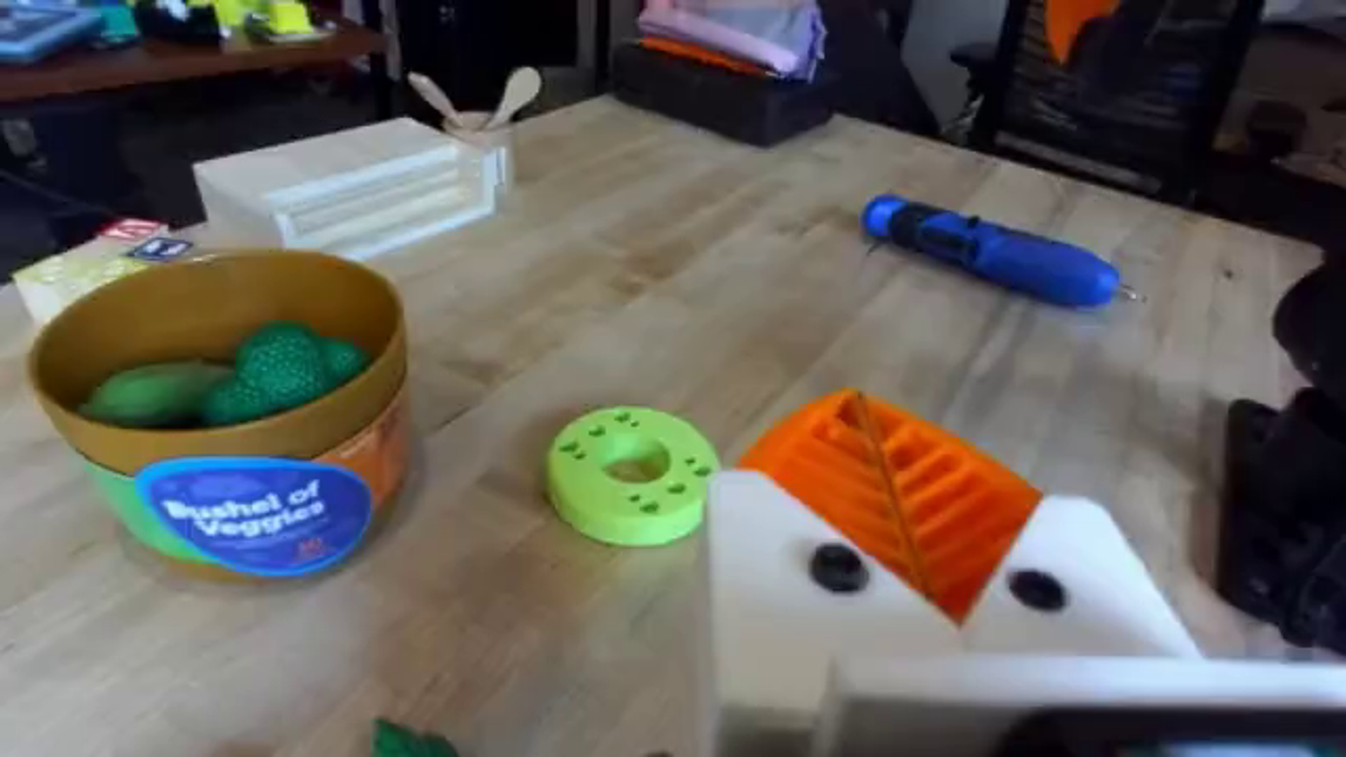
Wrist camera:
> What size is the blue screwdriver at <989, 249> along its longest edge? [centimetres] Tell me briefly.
About 21.2 cm.
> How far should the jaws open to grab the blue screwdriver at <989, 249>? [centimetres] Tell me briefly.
Looks like 4.7 cm.
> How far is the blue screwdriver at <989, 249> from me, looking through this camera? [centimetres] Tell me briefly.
62.0 cm.
